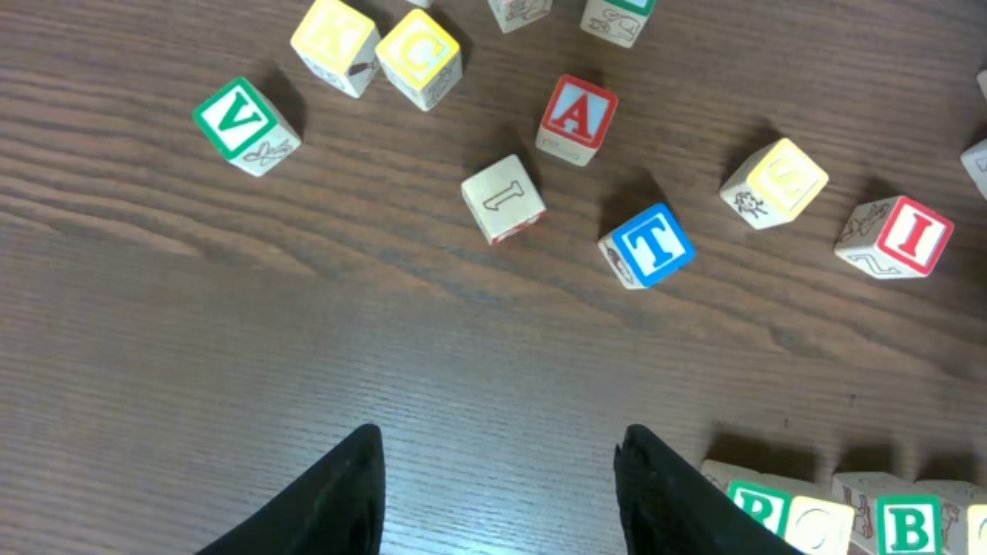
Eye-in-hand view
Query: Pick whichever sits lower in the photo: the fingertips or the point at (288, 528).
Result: The point at (288, 528) is lower in the photo.
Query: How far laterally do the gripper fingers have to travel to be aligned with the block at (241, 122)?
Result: From here, 11.8 cm to the left.
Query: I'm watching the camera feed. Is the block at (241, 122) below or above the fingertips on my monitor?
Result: The block at (241, 122) appears above the fingertips in the camera image.
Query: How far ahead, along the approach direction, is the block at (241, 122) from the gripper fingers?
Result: That'd be 16.7 cm.
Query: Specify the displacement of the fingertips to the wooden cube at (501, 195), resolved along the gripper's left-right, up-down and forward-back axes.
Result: The wooden cube at (501, 195) is 0.2 cm to the right, 0.5 cm up and 15.3 cm forward.
